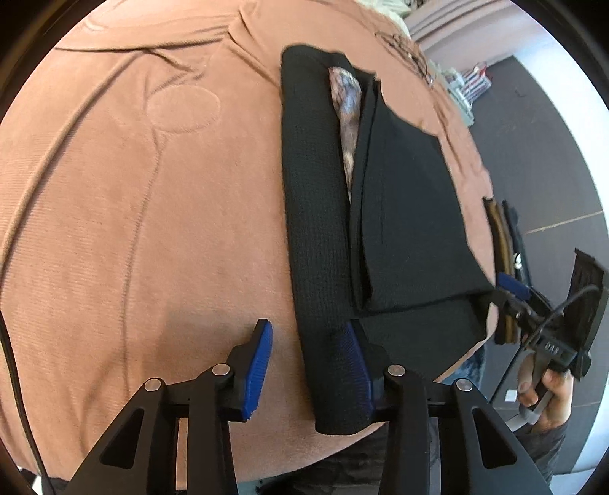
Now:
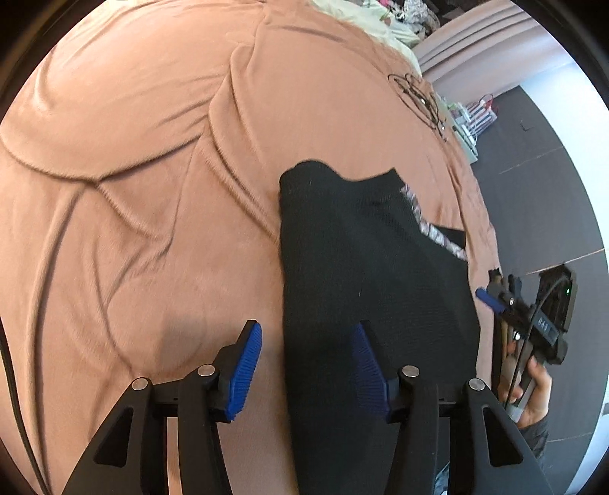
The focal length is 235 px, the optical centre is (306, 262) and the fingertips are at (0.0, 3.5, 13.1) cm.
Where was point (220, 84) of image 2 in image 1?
[234, 19]
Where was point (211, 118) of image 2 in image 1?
[229, 32]
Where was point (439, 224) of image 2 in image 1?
[420, 128]
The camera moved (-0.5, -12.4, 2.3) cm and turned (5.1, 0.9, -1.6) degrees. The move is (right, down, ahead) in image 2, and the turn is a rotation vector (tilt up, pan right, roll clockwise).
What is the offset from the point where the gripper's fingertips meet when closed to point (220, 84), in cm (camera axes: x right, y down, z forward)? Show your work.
Match in image 1: (234, 19)
Lens distortion: too large to triangulate
Depth by eye ~ 15.8 cm
Right of the camera ~ -7.8 cm
Down from the camera ~ -16.2 cm
From the fingertips = (right, down, depth) - fingertips = (-7.8, -16.2, 15.8) - (0.0, 3.5, 13.1) = (-7.8, -19.7, 2.7) cm
Between the fingers? no
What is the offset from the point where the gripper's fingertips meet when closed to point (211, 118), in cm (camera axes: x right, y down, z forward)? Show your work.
Match in image 1: (229, 32)
Lens distortion: too large to triangulate
Depth by eye ~ 14.5 cm
Right of the camera ~ -7.4 cm
Down from the camera ~ -11.0 cm
From the fingertips = (right, down, depth) - fingertips = (-7.4, -11.0, 14.5) - (0.0, 3.5, 13.1) = (-7.4, -14.5, 1.4) cm
Between the fingers? no
